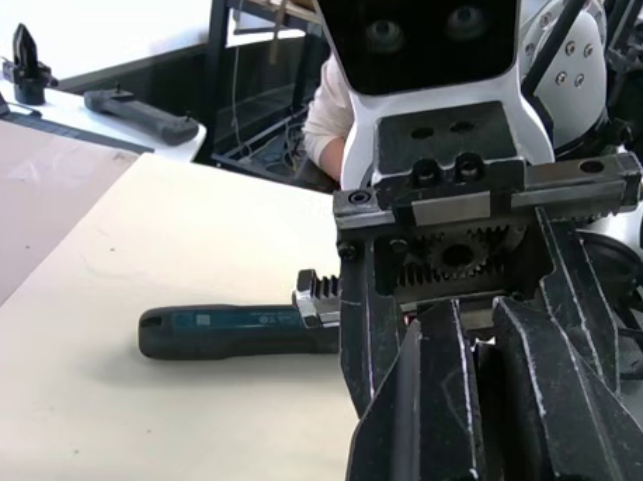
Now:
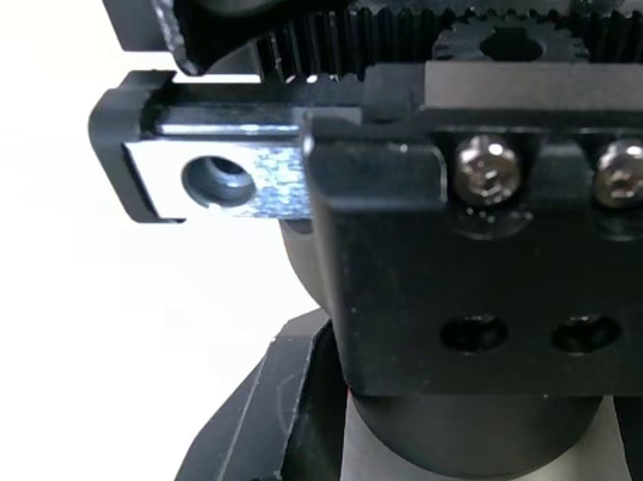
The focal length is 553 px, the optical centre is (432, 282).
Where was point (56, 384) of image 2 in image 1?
out of view
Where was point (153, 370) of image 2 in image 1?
out of view
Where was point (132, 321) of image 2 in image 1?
out of view
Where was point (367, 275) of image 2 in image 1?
moved
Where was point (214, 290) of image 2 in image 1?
out of view
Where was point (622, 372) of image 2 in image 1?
on the gripper
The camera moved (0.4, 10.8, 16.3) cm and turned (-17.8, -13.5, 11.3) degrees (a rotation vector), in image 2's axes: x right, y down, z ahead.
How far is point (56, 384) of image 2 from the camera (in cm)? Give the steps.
In image 1: out of view, so can't triangulate
Depth by eye ≈ 9.8 cm
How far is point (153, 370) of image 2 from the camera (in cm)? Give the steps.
In image 1: out of view, so can't triangulate
Depth by eye ≈ 9.9 cm
